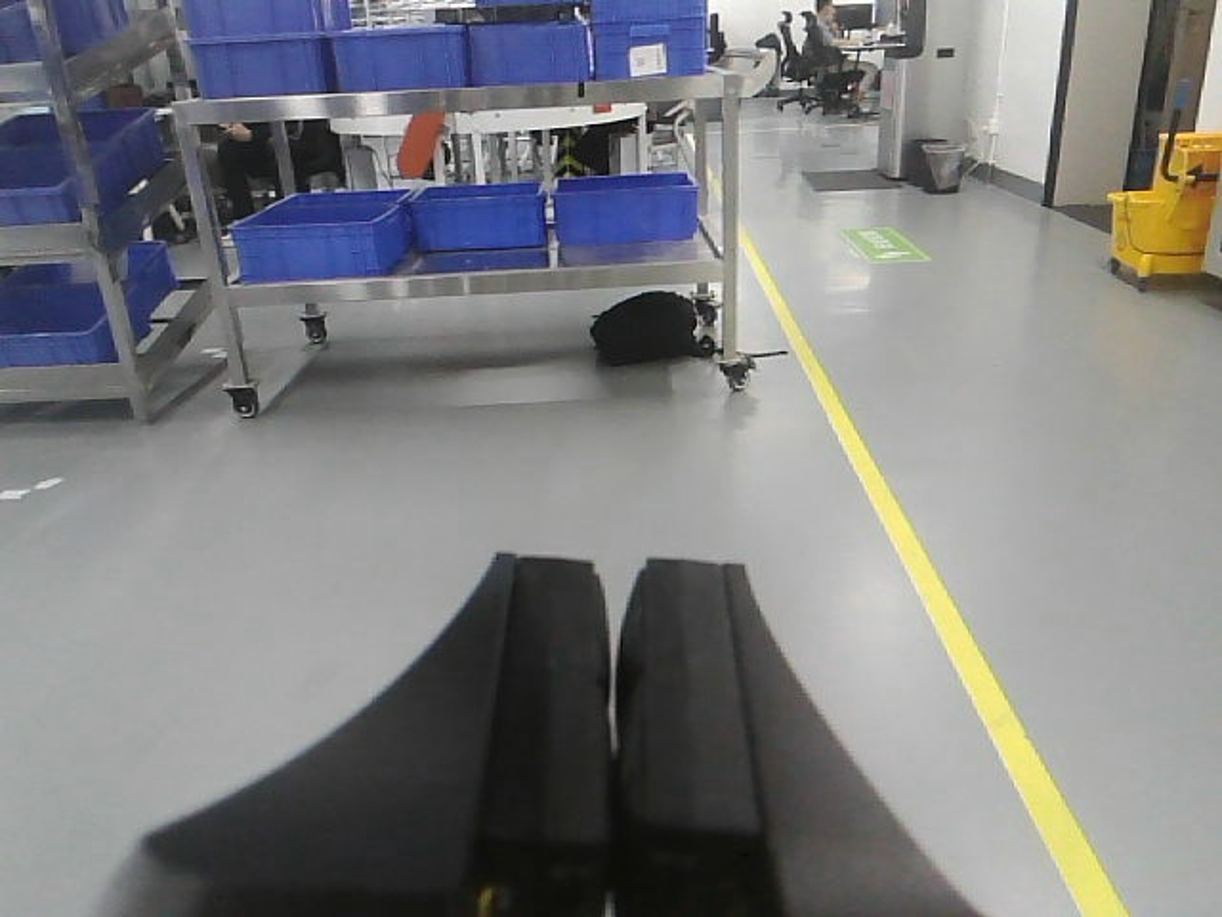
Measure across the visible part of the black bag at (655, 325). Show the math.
Real span ≈ 33.4 cm
Edges: (590, 334), (696, 320)
Span in pixels = √((696 − 590)² + (334 − 320)²) = 107 px
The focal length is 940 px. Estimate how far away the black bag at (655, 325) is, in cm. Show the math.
Depth = focal length × real span / span in pixels = 940 × 33.4 / 107 = 293.4 cm
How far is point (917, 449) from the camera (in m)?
2.309
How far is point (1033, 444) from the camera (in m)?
2.312
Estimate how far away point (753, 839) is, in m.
0.071
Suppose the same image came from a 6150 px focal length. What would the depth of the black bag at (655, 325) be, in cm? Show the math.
Depth = focal length × real span / span in pixels = 6150 × 33.4 / 107 = 1919.7 cm
